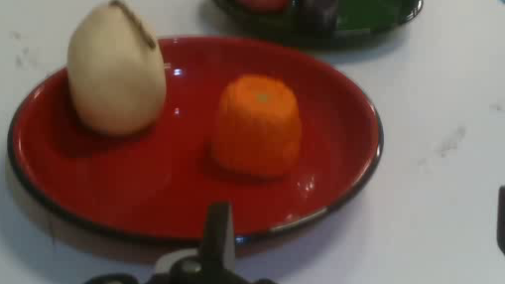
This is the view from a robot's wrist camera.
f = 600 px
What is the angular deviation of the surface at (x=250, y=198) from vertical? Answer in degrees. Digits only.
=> 89
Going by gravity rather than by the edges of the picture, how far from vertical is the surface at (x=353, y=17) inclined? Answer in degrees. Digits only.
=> 87
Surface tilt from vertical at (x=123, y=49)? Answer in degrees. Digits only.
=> 43
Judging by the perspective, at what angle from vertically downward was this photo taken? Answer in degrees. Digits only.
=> 55
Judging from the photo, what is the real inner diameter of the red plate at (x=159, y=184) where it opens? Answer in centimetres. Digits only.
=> 23
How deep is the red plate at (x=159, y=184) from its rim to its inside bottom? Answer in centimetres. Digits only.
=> 3
